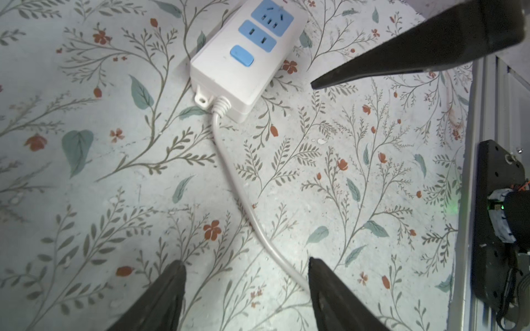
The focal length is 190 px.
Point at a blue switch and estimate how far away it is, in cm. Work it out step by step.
Position in the image: (240, 53)
Opposite edges: (232, 48), (252, 63)
Apparent span = √((252 - 232)² + (63 - 48)²) = 25 px
True span ≈ 2.0 cm
Distance from the camera = focal length × true span / apparent span = 190 × 2.0 / 25 = 15.2 cm
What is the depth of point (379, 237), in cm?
18.5
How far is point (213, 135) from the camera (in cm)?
16.1
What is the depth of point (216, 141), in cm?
15.7
